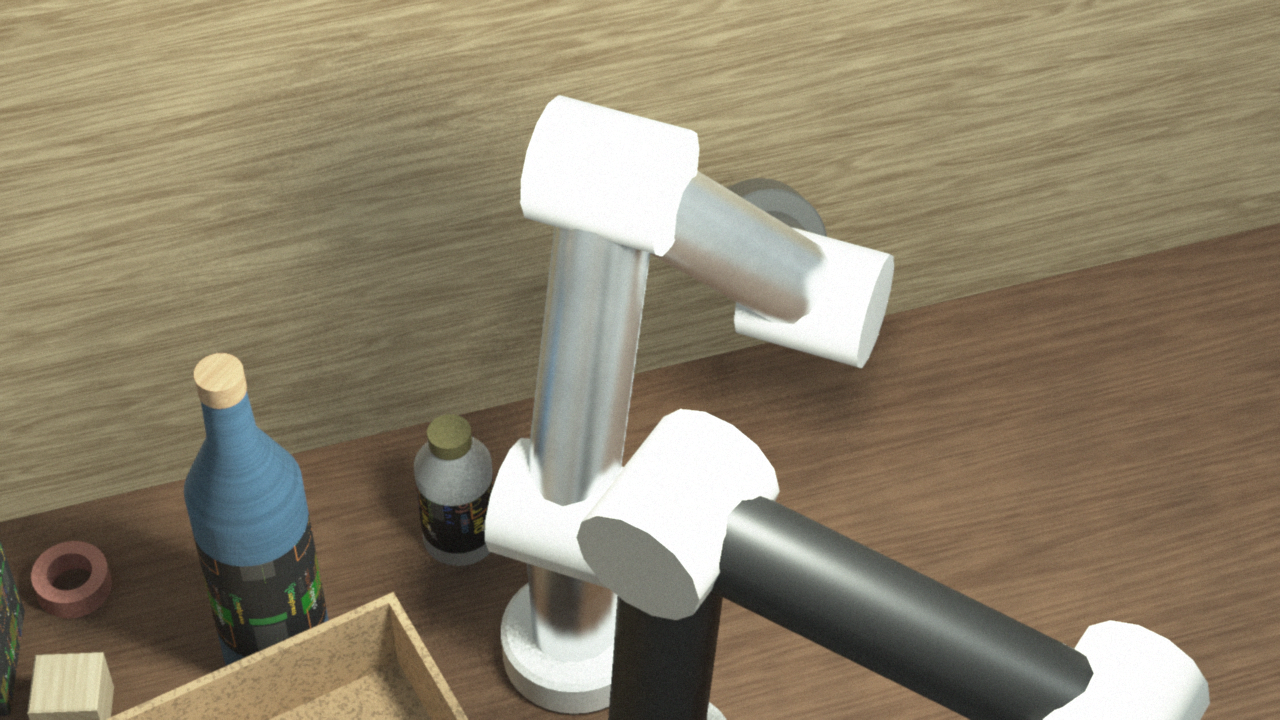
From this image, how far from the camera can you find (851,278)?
5.515ft

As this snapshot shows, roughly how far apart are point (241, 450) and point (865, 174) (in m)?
0.783

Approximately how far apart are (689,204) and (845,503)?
395mm

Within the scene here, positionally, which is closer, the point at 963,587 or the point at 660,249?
the point at 660,249

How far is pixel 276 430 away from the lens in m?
2.278

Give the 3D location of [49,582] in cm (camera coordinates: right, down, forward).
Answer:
(-41.8, 15.7, 185.8)

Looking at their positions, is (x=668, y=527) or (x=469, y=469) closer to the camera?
(x=668, y=527)

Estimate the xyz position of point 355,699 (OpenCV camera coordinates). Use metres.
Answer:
(-0.195, 0.233, 1.798)

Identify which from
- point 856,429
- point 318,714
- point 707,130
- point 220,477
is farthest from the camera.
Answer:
point 707,130

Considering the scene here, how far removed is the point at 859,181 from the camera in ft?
7.383

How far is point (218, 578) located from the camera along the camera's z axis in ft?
5.615

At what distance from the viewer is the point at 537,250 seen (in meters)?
2.199

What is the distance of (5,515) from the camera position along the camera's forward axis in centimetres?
226.0

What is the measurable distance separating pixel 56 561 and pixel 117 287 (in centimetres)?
30.5

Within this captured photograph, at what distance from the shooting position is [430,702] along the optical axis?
5.792 ft

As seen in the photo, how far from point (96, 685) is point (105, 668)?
0.026 meters

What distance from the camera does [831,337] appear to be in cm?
168.9
